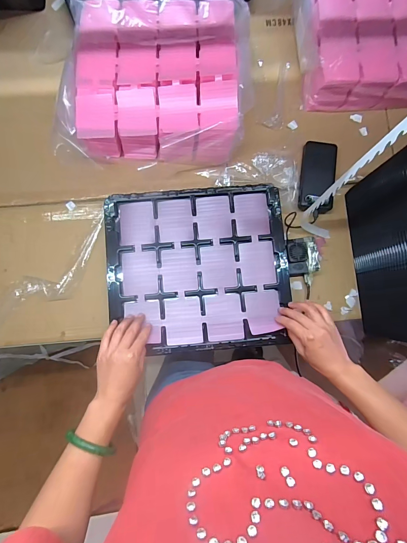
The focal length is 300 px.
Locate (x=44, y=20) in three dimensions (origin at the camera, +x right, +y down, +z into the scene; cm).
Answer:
(-38.2, -60.4, 70.6)

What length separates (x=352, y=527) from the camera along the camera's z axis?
0.201 m

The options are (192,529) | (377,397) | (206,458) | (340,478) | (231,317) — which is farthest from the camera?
(231,317)

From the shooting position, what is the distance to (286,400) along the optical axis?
1.144 feet

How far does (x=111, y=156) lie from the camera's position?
2.149 ft

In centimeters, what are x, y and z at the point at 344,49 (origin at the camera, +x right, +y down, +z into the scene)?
(28.9, -45.6, 61.0)

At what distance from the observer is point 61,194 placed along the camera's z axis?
668 millimetres

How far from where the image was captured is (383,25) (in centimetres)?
62.3

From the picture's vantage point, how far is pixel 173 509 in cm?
21.8

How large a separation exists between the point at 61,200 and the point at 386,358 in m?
1.031

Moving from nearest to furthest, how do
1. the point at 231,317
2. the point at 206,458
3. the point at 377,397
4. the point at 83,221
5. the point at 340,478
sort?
the point at 340,478
the point at 206,458
the point at 377,397
the point at 231,317
the point at 83,221

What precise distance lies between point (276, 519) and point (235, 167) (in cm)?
61.8

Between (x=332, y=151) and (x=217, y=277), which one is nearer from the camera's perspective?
(x=217, y=277)

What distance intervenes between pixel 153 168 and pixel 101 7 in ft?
1.051

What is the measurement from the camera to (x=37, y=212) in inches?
26.22

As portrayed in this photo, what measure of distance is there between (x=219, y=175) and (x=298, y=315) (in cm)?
34.9

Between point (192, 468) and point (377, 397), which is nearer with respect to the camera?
point (192, 468)

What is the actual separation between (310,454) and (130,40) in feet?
2.447

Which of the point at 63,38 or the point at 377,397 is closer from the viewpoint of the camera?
the point at 377,397

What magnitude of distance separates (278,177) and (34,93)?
602 mm

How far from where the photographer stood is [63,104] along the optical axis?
0.579 metres

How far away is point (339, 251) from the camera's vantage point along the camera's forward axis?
0.676 meters

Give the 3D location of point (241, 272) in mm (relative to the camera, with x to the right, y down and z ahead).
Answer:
(79, 2, 616)
